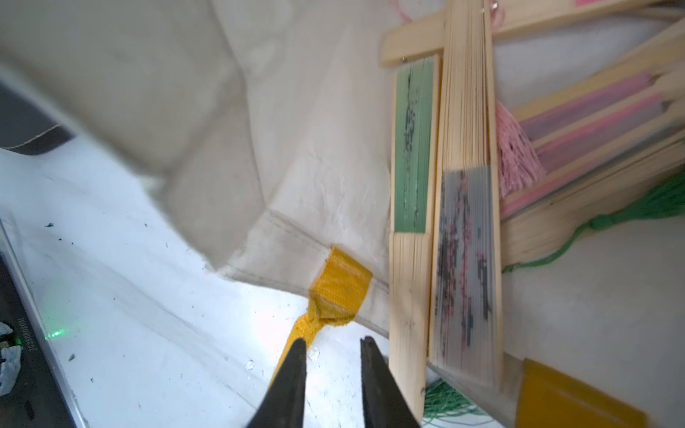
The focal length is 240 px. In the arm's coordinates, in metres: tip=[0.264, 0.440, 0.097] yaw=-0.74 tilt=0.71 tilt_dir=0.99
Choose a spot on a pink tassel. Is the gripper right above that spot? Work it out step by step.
Pink tassel: at (516, 159)
Where the gripper would land: (347, 325)
Gap right in the image ≈ 0.094 m
Gap up in the image ≈ 0.084 m
Image right, in the arm's axes = (cos(yaw), sin(yaw)) = (cos(-0.74), sin(-0.74)) = (0.738, -0.674)
Image up, in the arm's axes = (-sin(yaw), cos(yaw)) = (0.674, 0.738)
Move = gap right × image right + gap up × image up = 0.094 × (0.738, -0.674) + 0.084 × (0.674, 0.738) = (0.126, -0.001) m
Goal = tip + move = (0.264, 0.440) + (0.126, -0.001) = (0.390, 0.439) m
Length of the move = √(0.126² + (-0.001)²) = 0.126 m
Lined up (within 0.02 m)? 0.126 ≥ 0.02, so no
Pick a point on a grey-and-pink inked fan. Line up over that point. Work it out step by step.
Grey-and-pink inked fan: at (463, 266)
Where the gripper would land: (347, 325)
Gap right in the image ≈ 0.059 m
Gap up in the image ≈ 0.031 m
Image right, in the arm's axes = (cos(yaw), sin(yaw)) = (cos(-0.74), sin(-0.74)) = (0.738, -0.674)
Image up, in the arm's axes = (-sin(yaw), cos(yaw)) = (0.674, 0.738)
Move = gap right × image right + gap up × image up = 0.059 × (0.738, -0.674) + 0.031 × (0.674, 0.738) = (0.064, -0.017) m
Goal = tip + move = (0.264, 0.440) + (0.064, -0.017) = (0.328, 0.423) m
Length of the move = √(0.064² + (-0.017)²) = 0.066 m
Already lined up (within 0.02 m)? 0.066 ≥ 0.02, so no
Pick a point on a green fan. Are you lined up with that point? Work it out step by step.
Green fan: at (413, 148)
Where the gripper would land: (347, 325)
Gap right in the image ≈ 0.040 m
Gap up in the image ≈ 0.091 m
Image right, in the arm's axes = (cos(yaw), sin(yaw)) = (cos(-0.74), sin(-0.74)) = (0.738, -0.674)
Image up, in the arm's axes = (-sin(yaw), cos(yaw)) = (0.674, 0.738)
Move = gap right × image right + gap up × image up = 0.040 × (0.738, -0.674) + 0.091 × (0.674, 0.738) = (0.091, 0.040) m
Goal = tip + move = (0.264, 0.440) + (0.091, 0.040) = (0.355, 0.480) m
Length of the move = √(0.091² + 0.040²) = 0.099 m
Lined up (within 0.02 m)? 0.099 ≥ 0.02, so no
